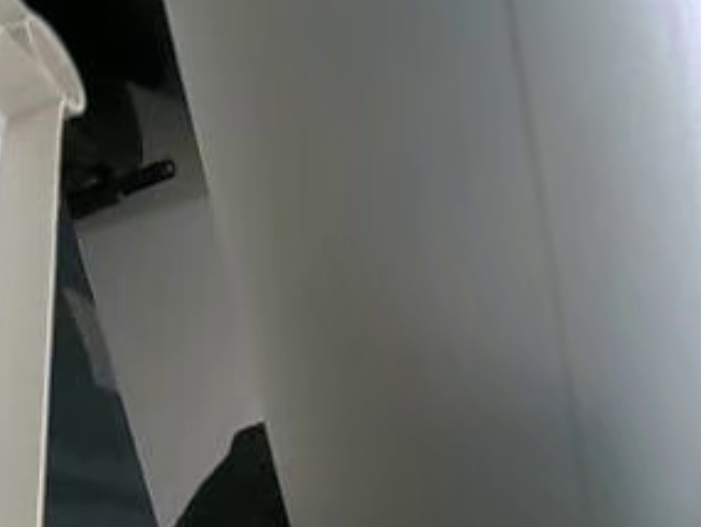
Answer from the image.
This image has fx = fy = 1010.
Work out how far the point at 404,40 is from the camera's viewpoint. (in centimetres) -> about 6.1 cm
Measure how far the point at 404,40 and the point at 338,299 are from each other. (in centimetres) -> about 1.6 cm
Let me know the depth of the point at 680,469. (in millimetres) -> about 61 mm
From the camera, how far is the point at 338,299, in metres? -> about 0.063 m
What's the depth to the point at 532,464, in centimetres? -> about 6.0 cm
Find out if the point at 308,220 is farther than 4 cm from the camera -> yes
